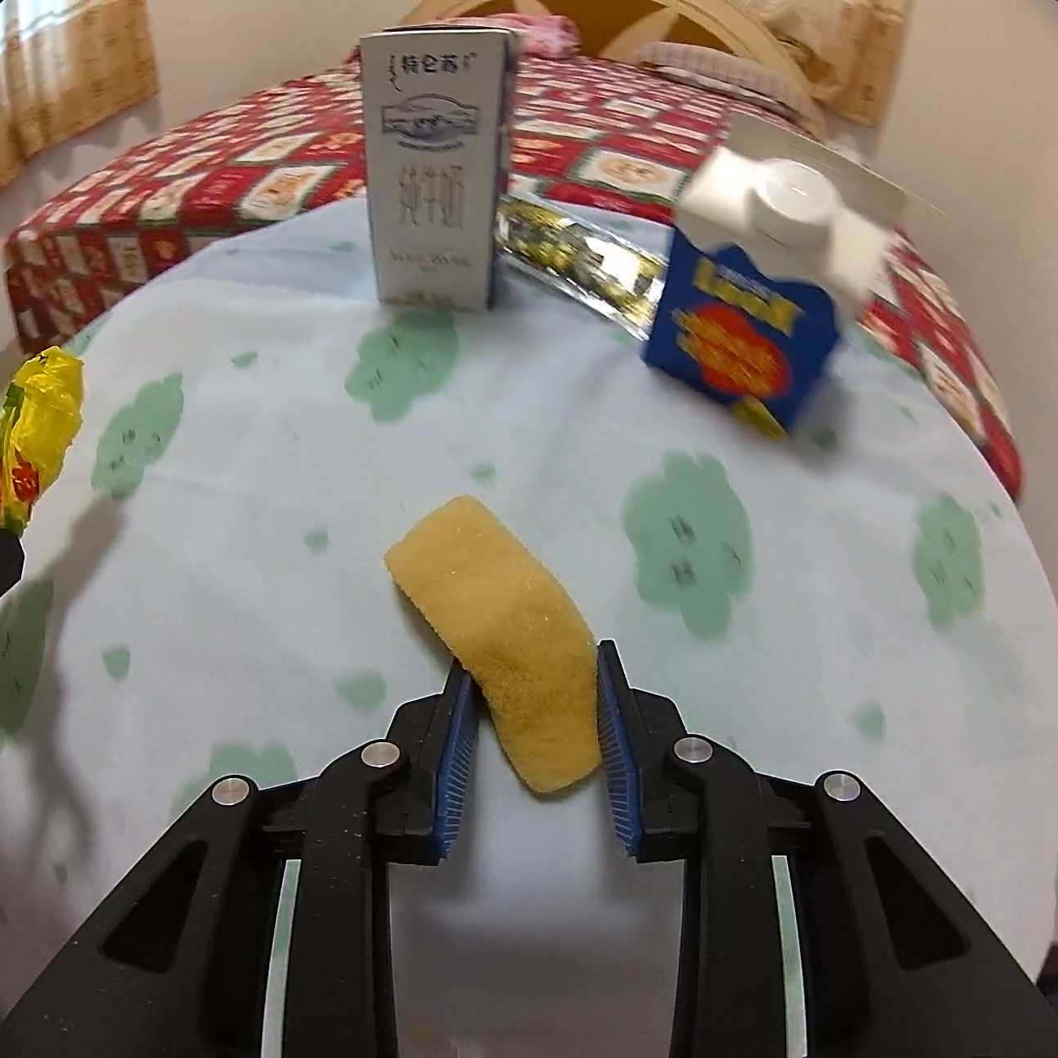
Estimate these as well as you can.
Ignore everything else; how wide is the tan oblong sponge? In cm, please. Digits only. 2.8
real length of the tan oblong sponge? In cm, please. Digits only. 7.5
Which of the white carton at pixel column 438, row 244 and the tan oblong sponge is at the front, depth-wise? tan oblong sponge
